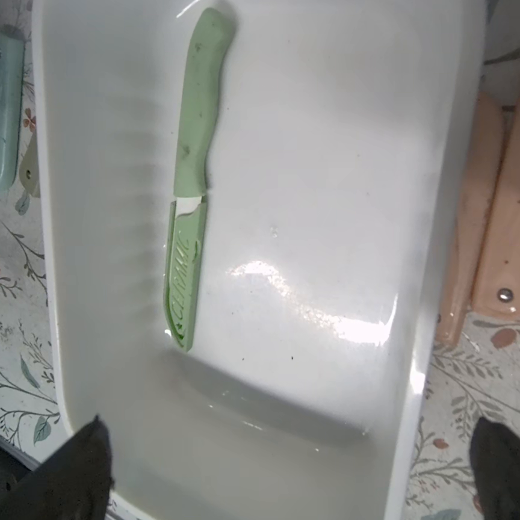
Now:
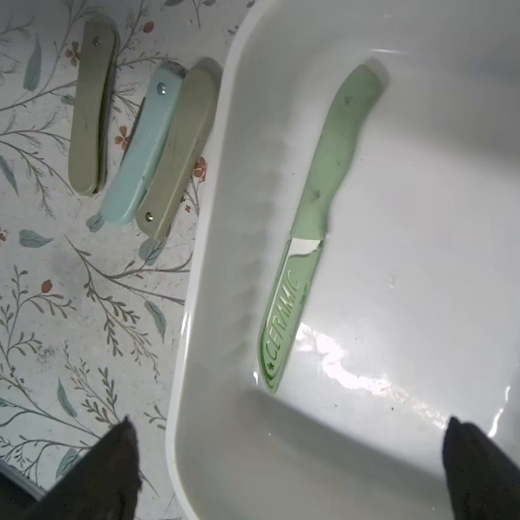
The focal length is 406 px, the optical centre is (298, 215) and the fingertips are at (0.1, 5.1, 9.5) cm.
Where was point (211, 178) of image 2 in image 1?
[42, 145]
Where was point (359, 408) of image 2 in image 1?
[263, 360]
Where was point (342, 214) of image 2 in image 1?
[219, 167]
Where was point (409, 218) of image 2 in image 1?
[280, 162]
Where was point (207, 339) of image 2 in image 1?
[95, 311]
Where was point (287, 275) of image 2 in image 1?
[179, 235]
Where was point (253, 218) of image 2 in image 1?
[132, 182]
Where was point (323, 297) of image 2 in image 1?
[216, 252]
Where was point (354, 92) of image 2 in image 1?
[203, 38]
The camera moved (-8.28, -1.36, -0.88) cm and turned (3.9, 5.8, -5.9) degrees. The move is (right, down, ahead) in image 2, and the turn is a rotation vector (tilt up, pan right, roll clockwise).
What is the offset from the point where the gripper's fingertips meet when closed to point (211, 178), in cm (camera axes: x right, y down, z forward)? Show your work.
Same point in image 1: (42, 145)
Lens distortion: small
Without the rotation = (42, 145) rotated by (-3.9, -5.8, 5.9) degrees = (-8, 140)
Parallax in x = -8 - 211 = -219 px
Pixels from centre = -8 - 298 = -306 px
Depth = (focal length * move right - pixels from centre * move ahead) / parallax = (406 * (-8.28) - (-306) * (-0.88)) / (-219) = (-3361.68 - 269.28) / (-219) = -3630.96 / (-219) = 16.6 cm
Right of the camera = (x - centre x) * depth / focal length = (211 - 298) * 16.6 / 406 = -3.6 cm
Down from the camera = (y - centre y) * depth / focal length = (178 - 215) * 16.6 / 406 = -1.5 cm
From the fingertips = (right, down, depth) - fingertips = (-3.6, -1.5, 16.6) - (0.1, 5.1, 9.5) = (-3.7, -6.6, 7.1) cm
Is that point where the fingertips would close? no
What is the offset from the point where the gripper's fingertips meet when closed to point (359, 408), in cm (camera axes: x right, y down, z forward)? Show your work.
Same point in image 1: (263, 360)
Lens distortion: small
Without the rotation = (263, 360) rotated by (-3.9, -5.8, 5.9) degrees = (203, 388)
Parallax in x = 203 - 359 = -156 px
Pixels from centre = 203 - 298 = -95 px
Depth = (focal length * move right - pixels from centre * move ahead) / parallax = (406 * (-8.28) - (-95) * (-0.88)) / (-156) = (-3361.68 - 83.6) / (-156) = -3445.28 / (-156) = 22.1 cm
Right of the camera ≈ 3.3 cm
Down from the camera ≈ 9.9 cm
From the fingertips = (right, down, depth) - fingertips = (3.3, 9.9, 22.1) - (0.1, 5.1, 9.5) = (3.2, 4.8, 12.6) cm
Is that point where the fingertips would close? no
